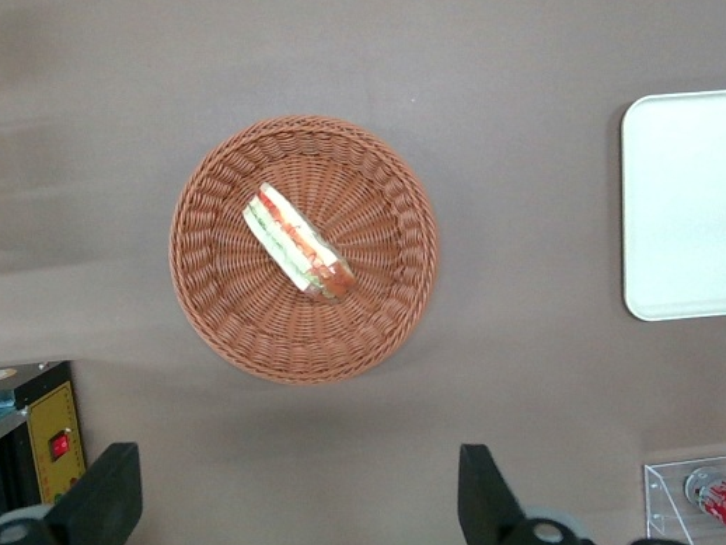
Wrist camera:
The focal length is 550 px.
What is the Euclidean distance between the basket at 206,286 and the tray at 714,203?
~60.7 cm
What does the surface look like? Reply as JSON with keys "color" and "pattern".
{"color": "gray", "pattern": "plain"}
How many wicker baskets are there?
Just one
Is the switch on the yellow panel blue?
No, it's red.
the depth at the tray at 714,203?
~66.0 cm
Where along the depth axis is the spot at 203,185, counting from the camera?
~58.5 cm
